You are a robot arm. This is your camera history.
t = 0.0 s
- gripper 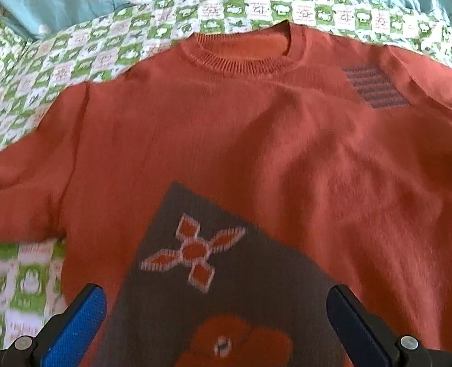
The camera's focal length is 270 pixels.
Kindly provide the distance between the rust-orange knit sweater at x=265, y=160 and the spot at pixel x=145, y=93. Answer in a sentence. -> That's roughly 17.4cm.
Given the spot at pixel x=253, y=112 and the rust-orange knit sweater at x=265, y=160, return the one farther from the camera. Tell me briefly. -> The spot at pixel x=253, y=112, I'd say.
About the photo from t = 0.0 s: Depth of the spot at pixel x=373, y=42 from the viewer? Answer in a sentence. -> The spot at pixel x=373, y=42 sits about 39.0cm away.
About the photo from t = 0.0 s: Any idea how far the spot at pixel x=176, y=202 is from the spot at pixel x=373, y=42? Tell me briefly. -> Around 46.1cm, point to point.
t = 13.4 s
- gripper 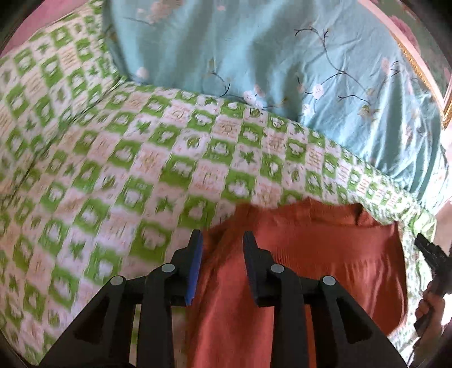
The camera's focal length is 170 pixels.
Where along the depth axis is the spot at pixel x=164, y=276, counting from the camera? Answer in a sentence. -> It's 6.9cm away.
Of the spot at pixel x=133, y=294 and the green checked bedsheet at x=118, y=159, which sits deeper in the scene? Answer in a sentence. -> The more distant is the green checked bedsheet at x=118, y=159.
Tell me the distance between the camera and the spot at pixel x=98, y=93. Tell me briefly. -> Looks like 23.1cm.
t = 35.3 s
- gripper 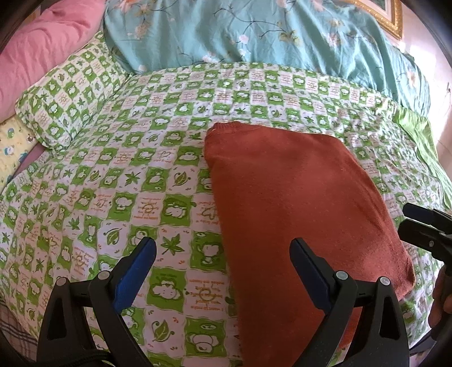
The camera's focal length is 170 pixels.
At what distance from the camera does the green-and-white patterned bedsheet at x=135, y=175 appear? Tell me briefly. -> Depth: 24.8cm.
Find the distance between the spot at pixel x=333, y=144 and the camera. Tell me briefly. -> 24.3cm from the camera.
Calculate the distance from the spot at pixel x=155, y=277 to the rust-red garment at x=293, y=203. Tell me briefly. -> roughly 16.8cm
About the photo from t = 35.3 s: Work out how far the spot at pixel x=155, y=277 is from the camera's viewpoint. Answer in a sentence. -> It's about 16.0cm away.
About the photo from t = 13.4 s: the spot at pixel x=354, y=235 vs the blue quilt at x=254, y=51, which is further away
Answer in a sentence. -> The spot at pixel x=354, y=235 is the farther one.
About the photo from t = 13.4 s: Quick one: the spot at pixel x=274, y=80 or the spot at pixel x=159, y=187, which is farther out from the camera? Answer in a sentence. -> The spot at pixel x=274, y=80 sits farther back.
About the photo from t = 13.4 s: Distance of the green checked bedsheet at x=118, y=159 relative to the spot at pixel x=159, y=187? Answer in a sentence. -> My estimate is 7.7cm.
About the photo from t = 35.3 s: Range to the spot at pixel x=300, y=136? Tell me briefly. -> 25.2cm, roughly.
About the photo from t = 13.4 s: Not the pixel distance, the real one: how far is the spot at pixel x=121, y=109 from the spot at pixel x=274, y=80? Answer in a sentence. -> I'd say 26.8cm.
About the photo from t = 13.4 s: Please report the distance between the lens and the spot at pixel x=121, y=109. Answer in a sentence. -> That's 23.9cm.
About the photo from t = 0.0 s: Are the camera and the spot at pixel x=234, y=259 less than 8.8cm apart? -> No
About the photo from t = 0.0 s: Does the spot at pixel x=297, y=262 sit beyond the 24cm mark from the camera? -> No
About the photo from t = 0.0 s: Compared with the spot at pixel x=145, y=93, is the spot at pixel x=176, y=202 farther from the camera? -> No
